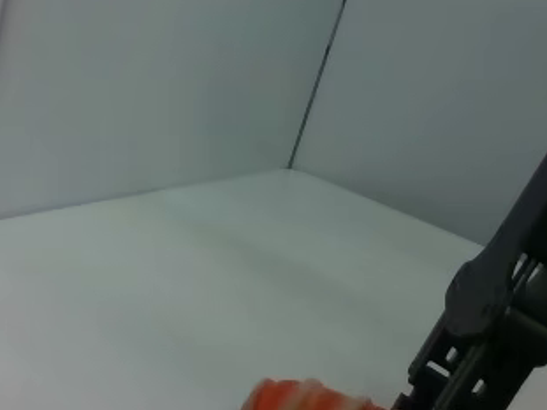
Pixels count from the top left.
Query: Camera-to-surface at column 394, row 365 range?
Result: Roughly 56.2 cm from the viewpoint.
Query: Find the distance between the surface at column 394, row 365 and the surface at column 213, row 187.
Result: Around 25.9 cm, point to point.
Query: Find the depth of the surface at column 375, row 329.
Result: 60.1 cm or so.
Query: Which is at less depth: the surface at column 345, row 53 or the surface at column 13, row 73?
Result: The surface at column 13, row 73.
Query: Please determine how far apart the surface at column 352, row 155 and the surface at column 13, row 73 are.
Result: Roughly 39.3 cm.
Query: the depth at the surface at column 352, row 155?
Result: The depth is 89.1 cm.
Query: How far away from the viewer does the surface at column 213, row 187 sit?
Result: About 77.9 cm from the camera.
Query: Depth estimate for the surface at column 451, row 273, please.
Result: 74.6 cm from the camera.
